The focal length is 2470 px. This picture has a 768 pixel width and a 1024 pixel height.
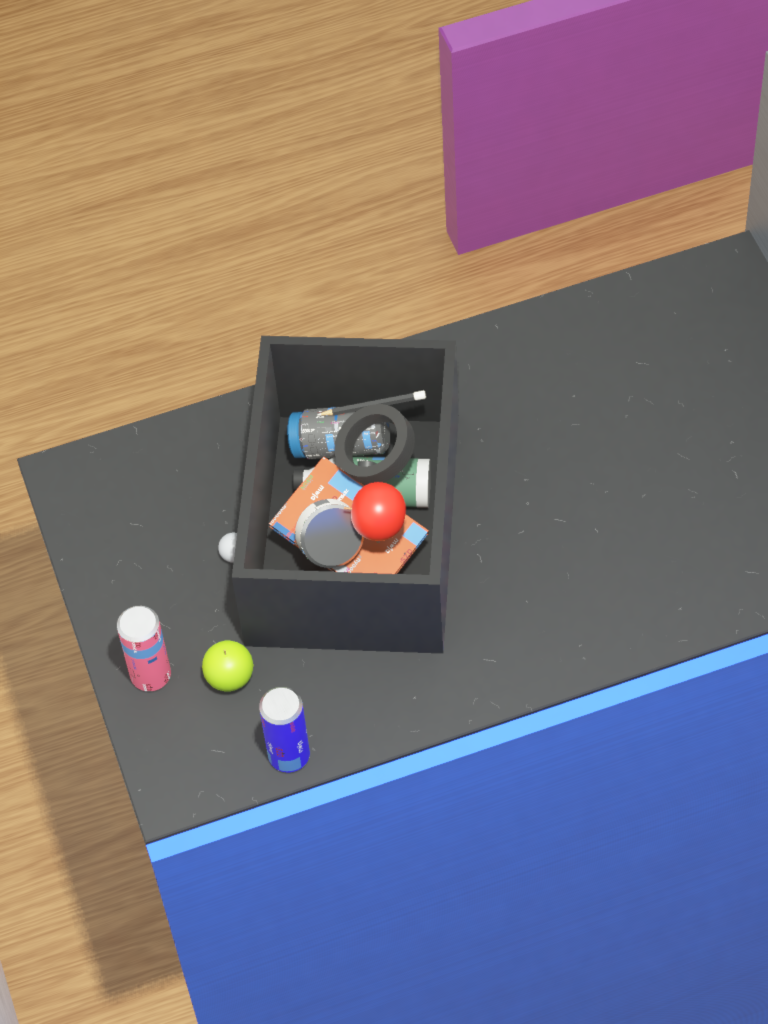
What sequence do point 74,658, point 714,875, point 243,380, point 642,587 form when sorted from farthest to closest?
point 243,380 → point 74,658 → point 642,587 → point 714,875

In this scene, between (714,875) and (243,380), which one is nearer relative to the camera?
(714,875)

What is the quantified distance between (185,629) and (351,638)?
0.740 ft

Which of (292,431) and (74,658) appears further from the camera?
(74,658)

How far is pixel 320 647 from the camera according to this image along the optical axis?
3211 mm

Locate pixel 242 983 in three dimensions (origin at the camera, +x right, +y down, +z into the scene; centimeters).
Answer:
(-15.8, 52.6, 275.7)

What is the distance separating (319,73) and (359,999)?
7.982ft

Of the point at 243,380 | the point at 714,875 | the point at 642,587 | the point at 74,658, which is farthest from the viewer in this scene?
the point at 243,380

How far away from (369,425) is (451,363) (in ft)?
0.444

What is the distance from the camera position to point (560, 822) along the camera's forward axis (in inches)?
106.55

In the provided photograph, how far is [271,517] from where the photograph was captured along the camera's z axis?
3.328 metres

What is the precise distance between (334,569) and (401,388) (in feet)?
0.959

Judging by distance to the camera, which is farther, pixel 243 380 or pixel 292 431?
pixel 243 380

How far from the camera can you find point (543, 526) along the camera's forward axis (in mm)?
3303

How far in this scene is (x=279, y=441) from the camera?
339.7 cm

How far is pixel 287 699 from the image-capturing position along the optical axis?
3.022 meters

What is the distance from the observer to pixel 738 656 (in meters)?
2.549

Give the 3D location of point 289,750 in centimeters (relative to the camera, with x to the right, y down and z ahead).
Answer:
(-11.7, 29.6, 306.4)

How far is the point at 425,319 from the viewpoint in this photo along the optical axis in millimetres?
4517

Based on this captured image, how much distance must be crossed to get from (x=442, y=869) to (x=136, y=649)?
589mm

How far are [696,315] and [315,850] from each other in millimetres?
1235

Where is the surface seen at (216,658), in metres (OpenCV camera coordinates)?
(-0.213, 0.187, 3.146)

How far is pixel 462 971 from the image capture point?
294.7 cm
